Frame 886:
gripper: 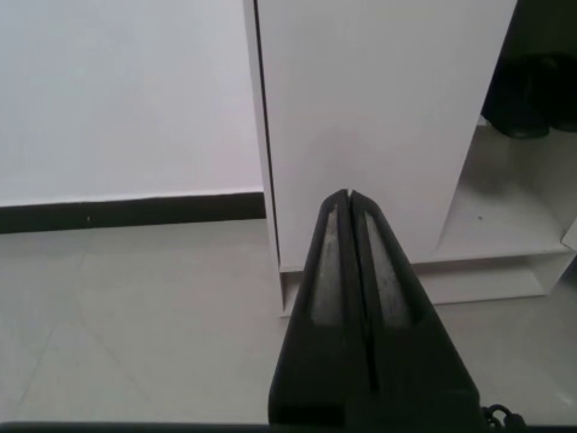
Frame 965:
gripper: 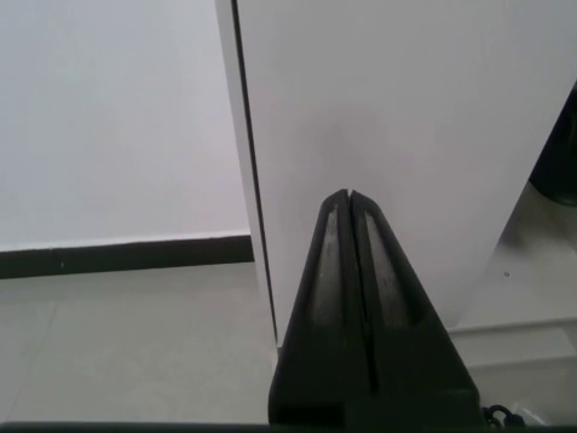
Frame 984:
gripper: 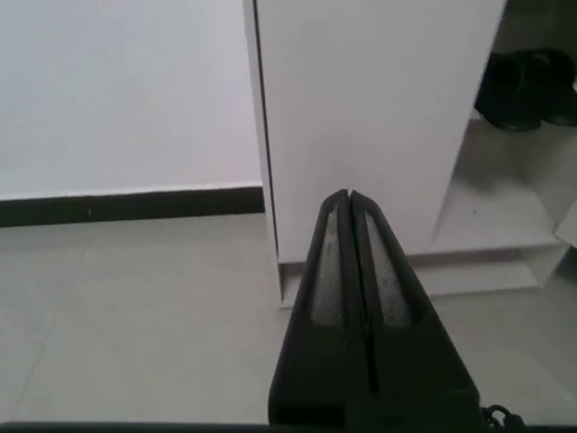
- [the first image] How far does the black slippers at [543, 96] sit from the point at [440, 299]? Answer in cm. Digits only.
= 32.3
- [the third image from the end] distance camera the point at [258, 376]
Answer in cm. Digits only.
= 56.6
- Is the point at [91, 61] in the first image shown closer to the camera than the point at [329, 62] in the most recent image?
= no
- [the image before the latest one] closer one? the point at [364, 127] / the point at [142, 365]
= point at [364, 127]
